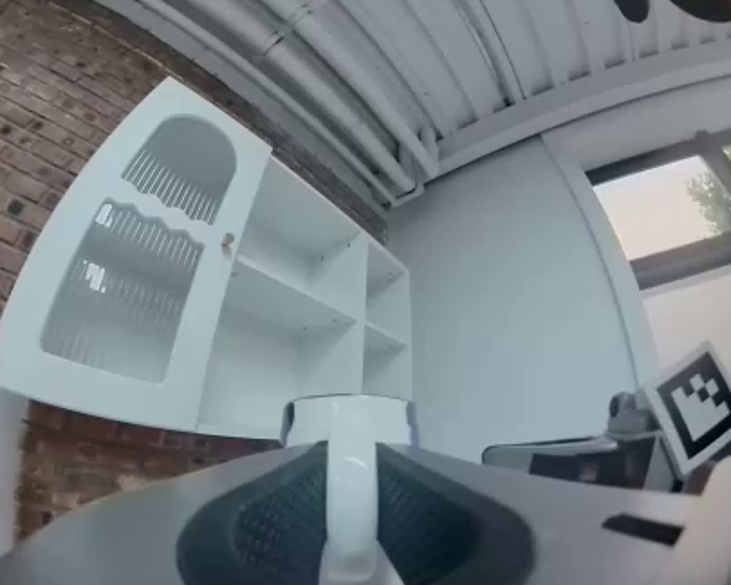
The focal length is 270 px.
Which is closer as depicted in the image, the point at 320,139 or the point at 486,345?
the point at 486,345

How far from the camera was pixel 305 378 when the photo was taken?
2.615ft

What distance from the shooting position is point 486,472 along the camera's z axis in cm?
7.2

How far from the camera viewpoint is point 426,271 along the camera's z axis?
4.858 ft

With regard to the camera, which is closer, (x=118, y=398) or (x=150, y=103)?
(x=118, y=398)

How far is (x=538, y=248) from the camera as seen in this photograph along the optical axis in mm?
1144

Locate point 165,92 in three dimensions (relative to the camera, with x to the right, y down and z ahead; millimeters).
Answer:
(-408, -425, 416)

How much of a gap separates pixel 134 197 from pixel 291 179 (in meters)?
0.427

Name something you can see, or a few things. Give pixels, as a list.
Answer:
- handle (347, 506)

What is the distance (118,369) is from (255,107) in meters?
1.281

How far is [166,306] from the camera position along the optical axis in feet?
1.386

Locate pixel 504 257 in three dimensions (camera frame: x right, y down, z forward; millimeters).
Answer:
(666, -173, 1237)

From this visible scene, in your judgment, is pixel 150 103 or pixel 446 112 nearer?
pixel 150 103

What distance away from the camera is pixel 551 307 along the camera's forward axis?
1.018 m

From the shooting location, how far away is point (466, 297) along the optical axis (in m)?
1.281

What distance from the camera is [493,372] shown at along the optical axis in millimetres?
1064

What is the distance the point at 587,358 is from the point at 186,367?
123.1cm

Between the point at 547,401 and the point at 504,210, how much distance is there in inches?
37.29
